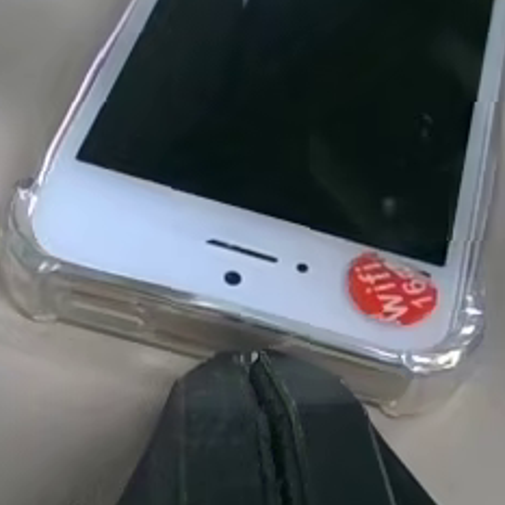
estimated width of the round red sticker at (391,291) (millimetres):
11
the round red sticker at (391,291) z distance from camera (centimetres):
11
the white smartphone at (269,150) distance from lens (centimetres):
12
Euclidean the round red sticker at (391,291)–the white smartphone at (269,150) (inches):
1
